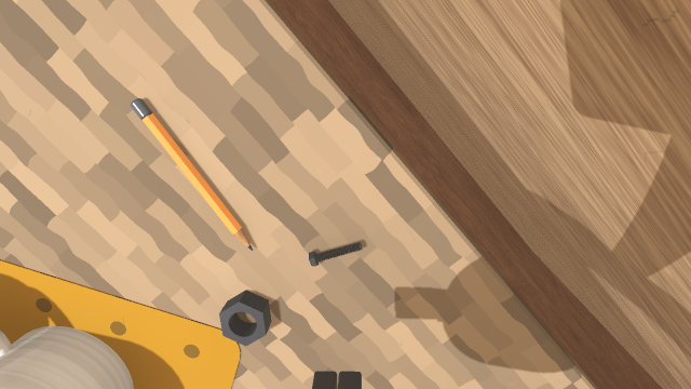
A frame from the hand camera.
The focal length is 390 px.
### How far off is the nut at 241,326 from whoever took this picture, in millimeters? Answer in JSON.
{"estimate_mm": 233}

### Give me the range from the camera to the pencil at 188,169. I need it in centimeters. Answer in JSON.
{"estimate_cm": 20.6}

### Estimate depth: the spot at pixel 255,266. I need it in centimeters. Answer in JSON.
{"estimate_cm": 22.8}

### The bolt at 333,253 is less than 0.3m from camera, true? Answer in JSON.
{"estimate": true}

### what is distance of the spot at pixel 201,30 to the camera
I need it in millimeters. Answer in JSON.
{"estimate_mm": 192}

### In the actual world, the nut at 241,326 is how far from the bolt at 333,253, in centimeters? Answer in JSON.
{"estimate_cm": 7.5}

